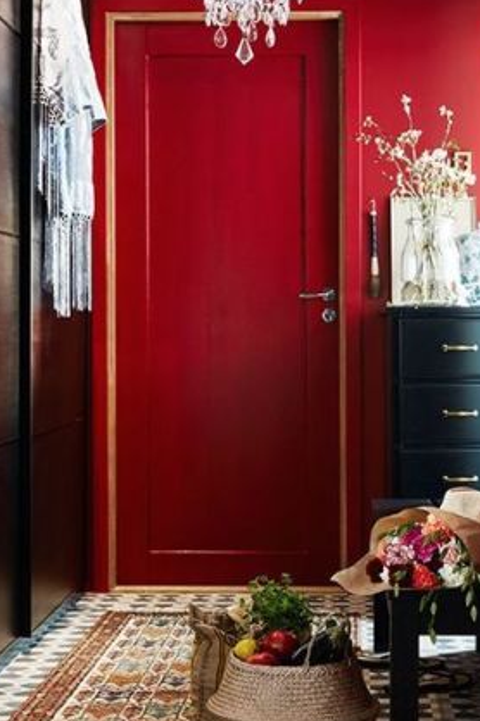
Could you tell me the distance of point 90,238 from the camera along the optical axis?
6081mm

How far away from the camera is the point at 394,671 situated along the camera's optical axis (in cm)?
345

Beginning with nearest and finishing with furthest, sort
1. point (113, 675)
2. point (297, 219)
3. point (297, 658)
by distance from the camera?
1. point (297, 658)
2. point (113, 675)
3. point (297, 219)

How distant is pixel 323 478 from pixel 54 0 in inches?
85.5

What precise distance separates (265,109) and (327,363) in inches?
40.9

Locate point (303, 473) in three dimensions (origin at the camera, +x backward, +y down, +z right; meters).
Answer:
(-6.32, 0.45, 0.25)

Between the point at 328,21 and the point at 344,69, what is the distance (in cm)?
22

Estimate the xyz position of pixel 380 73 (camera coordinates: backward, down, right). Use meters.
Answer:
(-6.23, -1.14, 0.56)

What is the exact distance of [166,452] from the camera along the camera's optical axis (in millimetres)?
6350

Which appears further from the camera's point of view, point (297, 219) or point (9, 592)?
point (297, 219)

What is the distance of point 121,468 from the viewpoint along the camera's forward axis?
6.35m

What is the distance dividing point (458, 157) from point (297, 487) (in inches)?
56.8

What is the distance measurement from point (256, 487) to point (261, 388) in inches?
15.4

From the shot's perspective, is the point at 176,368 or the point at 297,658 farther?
the point at 176,368

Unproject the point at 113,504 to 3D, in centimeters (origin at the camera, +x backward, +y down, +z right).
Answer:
(-634, 57, -50)

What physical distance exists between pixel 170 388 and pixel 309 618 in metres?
2.45

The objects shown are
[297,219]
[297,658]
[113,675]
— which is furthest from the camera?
[297,219]

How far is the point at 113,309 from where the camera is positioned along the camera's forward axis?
6.33 metres

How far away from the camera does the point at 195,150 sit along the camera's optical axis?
6.29m

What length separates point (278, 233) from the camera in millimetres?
6289

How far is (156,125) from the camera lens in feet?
20.7

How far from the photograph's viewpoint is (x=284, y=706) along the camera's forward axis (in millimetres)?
3707
